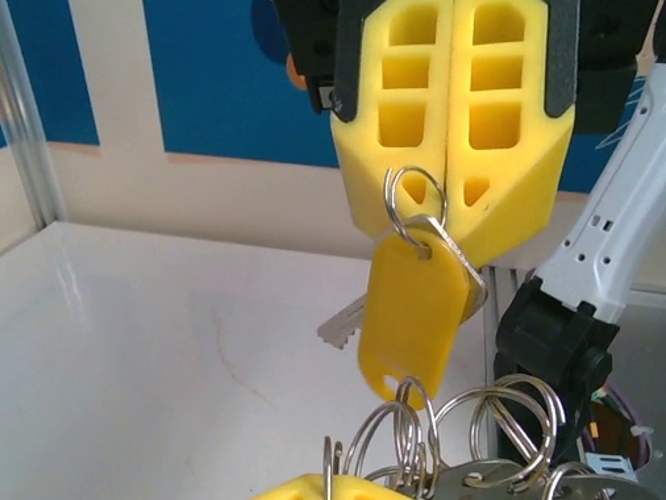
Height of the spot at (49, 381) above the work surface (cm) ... 0.0
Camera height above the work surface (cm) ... 37.9
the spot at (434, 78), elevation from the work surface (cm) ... 35.7
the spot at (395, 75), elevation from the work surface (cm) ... 35.7
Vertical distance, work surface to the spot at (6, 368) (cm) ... 0.0
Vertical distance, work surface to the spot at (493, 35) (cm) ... 36.5
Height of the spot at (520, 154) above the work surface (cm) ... 34.6
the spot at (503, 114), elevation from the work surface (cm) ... 35.2
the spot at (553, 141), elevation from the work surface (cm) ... 34.9
